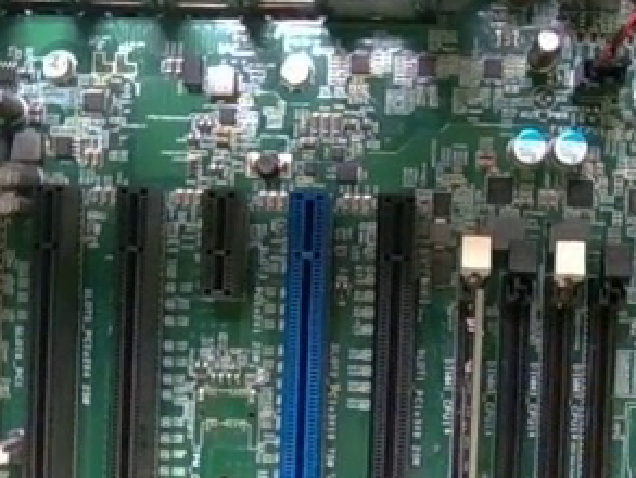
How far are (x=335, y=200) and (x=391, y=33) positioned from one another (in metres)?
0.04

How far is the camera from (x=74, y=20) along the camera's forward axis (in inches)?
8.62

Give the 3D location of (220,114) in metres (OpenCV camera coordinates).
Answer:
(-0.023, -0.030, 0.212)

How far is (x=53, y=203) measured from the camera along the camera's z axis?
0.675 ft

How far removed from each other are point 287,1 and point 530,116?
6.3cm

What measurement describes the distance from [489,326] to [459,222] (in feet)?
0.09

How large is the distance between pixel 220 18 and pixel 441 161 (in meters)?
0.06

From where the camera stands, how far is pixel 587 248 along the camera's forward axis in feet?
0.65

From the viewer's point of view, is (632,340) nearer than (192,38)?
Yes

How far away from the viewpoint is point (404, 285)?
194mm

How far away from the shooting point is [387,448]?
19.4 centimetres

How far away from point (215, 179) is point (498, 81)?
0.235ft

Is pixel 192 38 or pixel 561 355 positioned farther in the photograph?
pixel 192 38

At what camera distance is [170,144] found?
0.21m

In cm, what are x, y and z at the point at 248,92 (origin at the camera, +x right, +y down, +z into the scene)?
(-1.6, -3.5, 21.3)

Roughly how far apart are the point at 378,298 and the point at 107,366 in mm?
69

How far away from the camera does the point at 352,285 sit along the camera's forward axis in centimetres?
20.5

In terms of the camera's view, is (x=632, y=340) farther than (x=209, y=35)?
No

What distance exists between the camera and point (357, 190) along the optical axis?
0.21 meters

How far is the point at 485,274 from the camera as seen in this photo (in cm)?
18.6

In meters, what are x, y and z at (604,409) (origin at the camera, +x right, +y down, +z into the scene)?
(0.067, 0.040, 0.193)
